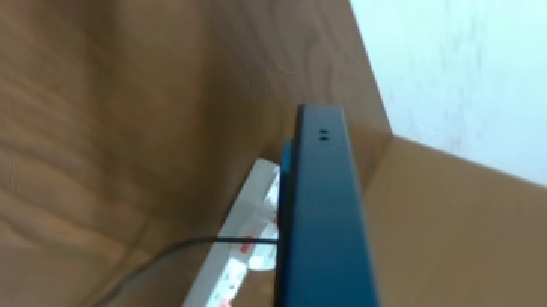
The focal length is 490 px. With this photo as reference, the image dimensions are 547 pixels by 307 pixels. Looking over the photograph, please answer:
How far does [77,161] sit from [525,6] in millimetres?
398

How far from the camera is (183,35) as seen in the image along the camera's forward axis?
1.177 feet

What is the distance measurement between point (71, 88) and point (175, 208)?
0.16 metres

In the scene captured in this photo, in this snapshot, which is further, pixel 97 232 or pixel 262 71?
pixel 262 71

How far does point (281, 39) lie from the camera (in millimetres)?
473

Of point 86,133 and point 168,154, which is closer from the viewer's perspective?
point 86,133

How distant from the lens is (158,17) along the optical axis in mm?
333

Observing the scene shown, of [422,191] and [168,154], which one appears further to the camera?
[422,191]

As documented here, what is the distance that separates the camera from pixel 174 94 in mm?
373

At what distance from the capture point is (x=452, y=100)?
679 mm

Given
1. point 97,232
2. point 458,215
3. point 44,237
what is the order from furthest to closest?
point 458,215 > point 97,232 > point 44,237

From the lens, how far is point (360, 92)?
71.5 cm

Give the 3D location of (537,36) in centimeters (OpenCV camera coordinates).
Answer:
(25.6, -11.3, 46.6)

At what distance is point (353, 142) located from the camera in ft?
2.50

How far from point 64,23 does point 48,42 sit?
1.4cm

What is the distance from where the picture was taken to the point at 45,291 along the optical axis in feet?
1.09

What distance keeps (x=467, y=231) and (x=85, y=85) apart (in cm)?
70.0

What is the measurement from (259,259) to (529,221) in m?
0.53

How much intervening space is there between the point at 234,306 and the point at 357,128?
327 mm

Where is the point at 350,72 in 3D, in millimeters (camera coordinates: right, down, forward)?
(103, -107, 655)

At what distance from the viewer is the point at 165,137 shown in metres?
0.38

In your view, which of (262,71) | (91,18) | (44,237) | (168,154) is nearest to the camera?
(91,18)

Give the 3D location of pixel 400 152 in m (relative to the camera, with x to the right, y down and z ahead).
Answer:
(0.239, -0.001, 0.912)
